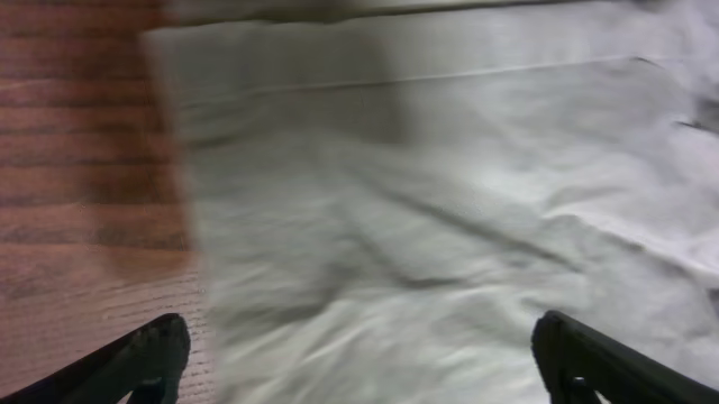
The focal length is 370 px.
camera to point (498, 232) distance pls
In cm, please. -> Around 18 cm.
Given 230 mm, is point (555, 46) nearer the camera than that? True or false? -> true
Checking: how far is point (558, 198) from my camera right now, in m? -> About 0.18 m from the camera.
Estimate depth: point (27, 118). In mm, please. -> Its depth is about 117 mm.
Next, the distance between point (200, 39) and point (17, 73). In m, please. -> Straight line: 0.06 m.
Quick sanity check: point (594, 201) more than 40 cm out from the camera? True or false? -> false
